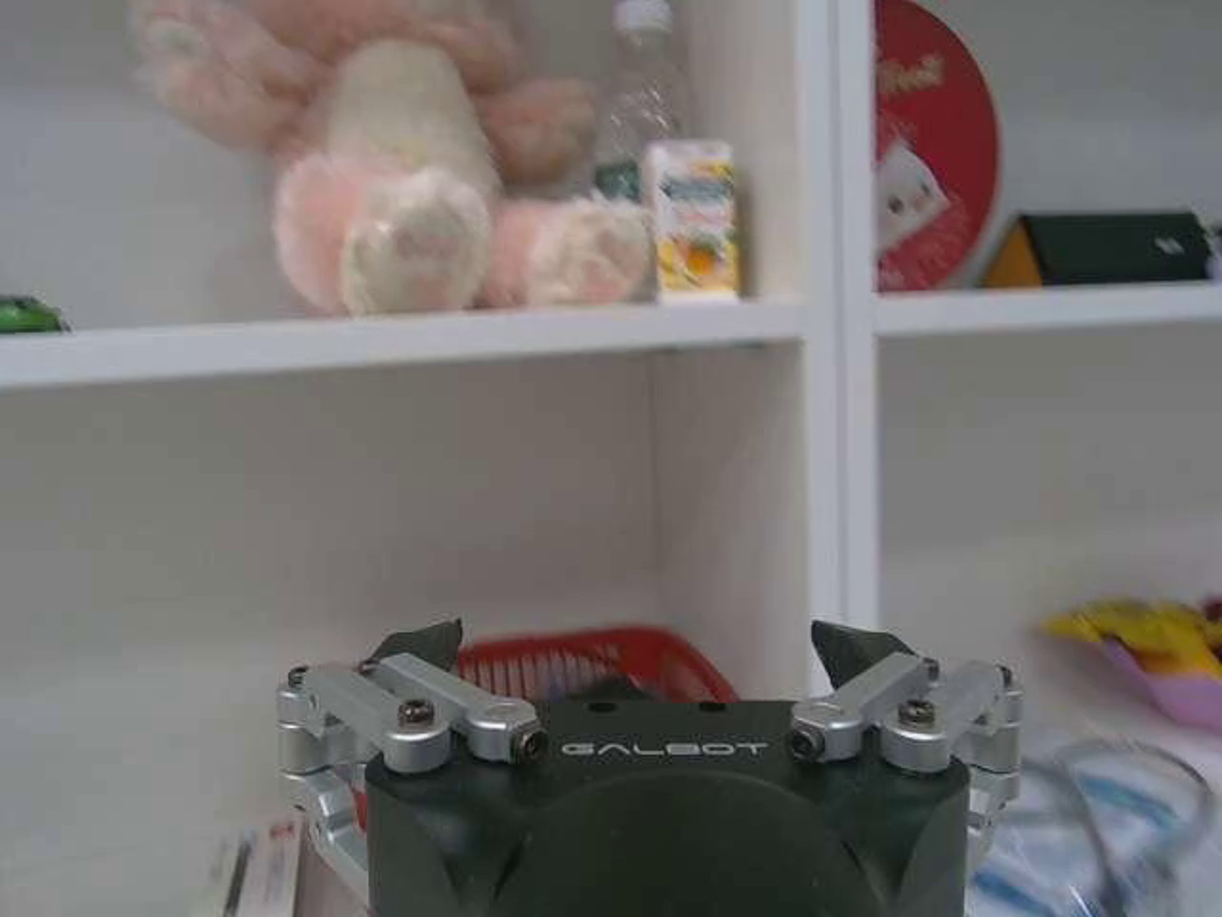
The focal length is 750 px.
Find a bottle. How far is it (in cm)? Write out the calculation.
Location: (646, 109)
Edge pixels: (607, 95), (689, 107)
Size in pixels = √((689 − 607)² + (107 − 95)²) = 83 px
Physical size ≈ 4.7 cm
Distance = focal length × physical size ÷ size in pixels = 750 × 4.7 ÷ 83 = 42.5 cm
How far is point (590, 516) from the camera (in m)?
0.580
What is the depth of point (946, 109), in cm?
52.7
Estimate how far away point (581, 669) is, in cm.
58.5
